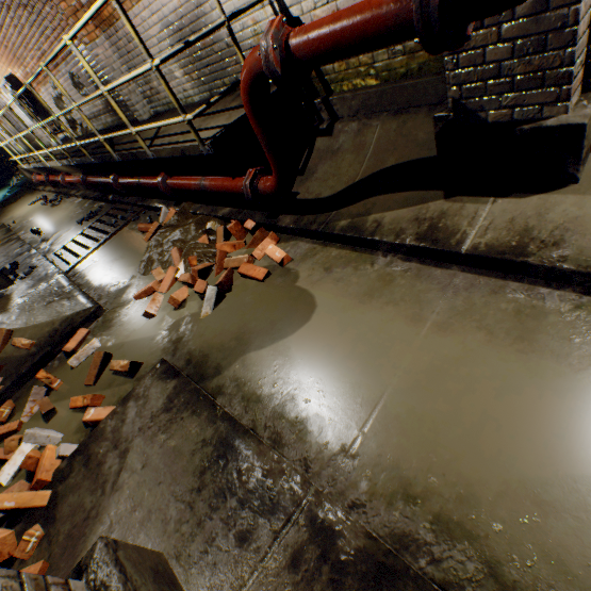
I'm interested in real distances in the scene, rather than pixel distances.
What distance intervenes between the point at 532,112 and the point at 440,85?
1028 mm

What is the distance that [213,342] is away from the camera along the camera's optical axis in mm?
2805

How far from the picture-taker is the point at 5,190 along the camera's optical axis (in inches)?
701

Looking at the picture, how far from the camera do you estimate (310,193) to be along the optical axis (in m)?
3.53

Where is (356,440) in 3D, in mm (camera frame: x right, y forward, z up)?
(320, 1808, -763)

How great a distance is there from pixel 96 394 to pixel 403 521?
2.51 metres

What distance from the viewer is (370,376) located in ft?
6.65

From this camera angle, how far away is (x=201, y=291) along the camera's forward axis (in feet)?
10.6

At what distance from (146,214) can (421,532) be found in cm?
576

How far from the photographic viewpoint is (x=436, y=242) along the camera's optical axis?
237 centimetres

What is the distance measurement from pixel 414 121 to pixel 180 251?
2.82 metres

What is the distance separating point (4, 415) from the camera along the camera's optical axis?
3.18m

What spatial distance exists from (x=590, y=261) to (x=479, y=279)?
54 cm

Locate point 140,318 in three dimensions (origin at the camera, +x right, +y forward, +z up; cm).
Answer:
(-161, 352, -24)

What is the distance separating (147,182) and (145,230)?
30.3 inches

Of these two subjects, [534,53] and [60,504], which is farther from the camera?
[60,504]

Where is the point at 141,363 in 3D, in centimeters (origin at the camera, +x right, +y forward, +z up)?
(-135, 297, -59)

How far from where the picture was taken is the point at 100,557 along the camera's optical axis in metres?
1.30

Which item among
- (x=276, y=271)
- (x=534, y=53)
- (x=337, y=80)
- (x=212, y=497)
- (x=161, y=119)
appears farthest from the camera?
(x=161, y=119)

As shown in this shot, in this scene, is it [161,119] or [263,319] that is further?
[161,119]

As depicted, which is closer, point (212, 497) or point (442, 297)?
point (212, 497)

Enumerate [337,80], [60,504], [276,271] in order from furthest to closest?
[337,80]
[276,271]
[60,504]

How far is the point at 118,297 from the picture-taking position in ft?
13.3
